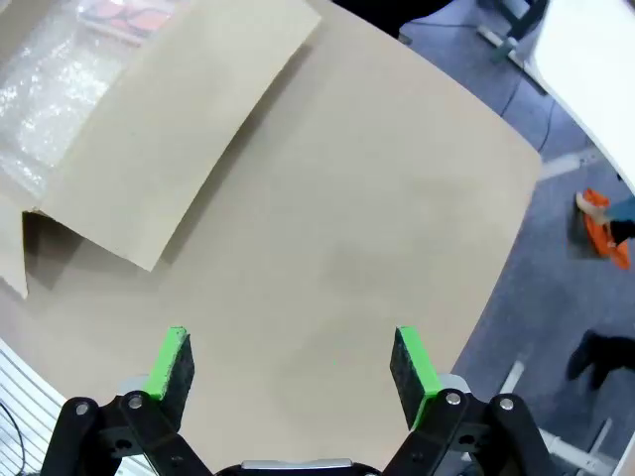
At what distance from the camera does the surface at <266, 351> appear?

Close to 0.363 m.

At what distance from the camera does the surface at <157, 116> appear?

Close to 0.290 m.

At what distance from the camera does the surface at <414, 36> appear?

Close to 1.396 m.

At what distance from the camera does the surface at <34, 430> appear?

Close to 0.314 m.

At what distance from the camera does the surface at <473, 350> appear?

Close to 1.307 m.

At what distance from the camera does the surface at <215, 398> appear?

Close to 0.351 m.

